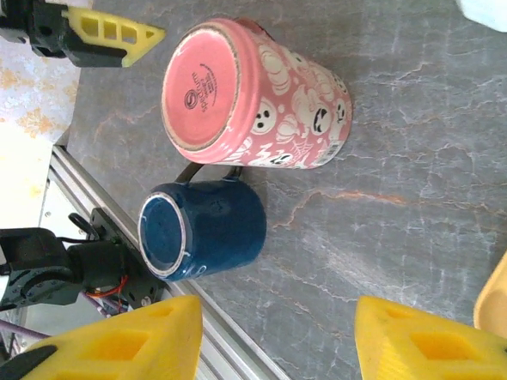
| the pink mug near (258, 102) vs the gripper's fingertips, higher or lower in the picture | higher |
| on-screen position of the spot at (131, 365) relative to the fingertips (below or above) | below |
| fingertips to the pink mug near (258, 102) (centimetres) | 1.1 left, then 3.4 up, then 11.3 forward |
